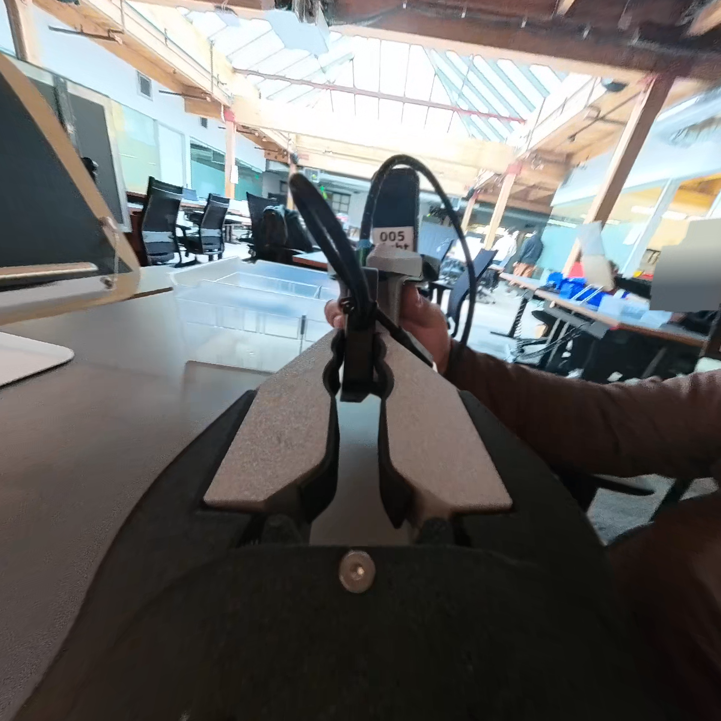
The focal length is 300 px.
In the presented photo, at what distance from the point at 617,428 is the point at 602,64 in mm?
4771

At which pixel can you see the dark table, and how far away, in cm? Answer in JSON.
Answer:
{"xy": [117, 390], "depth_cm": 28.6}

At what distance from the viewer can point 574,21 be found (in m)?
2.985

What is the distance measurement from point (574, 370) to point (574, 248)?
6.813 ft

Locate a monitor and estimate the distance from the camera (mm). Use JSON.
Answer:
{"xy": [39, 195], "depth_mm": 255}

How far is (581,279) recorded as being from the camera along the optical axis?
2.770 m

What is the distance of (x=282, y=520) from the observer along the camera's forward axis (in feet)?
0.197

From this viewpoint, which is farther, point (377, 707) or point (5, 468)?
point (5, 468)

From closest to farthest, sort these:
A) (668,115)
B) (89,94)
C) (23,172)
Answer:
(23,172), (89,94), (668,115)

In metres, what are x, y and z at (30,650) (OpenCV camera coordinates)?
(-0.134, 0.118, 0.123)

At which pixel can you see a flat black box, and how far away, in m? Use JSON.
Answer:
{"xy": [355, 370], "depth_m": 0.125}

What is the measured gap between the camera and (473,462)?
2.85 inches

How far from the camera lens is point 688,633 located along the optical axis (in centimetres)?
21.8

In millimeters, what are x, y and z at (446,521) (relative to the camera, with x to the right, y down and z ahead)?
(18, 33, 62)

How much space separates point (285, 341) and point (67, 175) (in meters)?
0.252

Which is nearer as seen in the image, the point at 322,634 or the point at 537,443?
the point at 322,634

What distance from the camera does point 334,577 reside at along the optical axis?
0.162 ft

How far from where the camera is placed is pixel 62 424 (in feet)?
0.773

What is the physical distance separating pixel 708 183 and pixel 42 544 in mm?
6439

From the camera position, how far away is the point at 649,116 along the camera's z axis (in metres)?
3.281
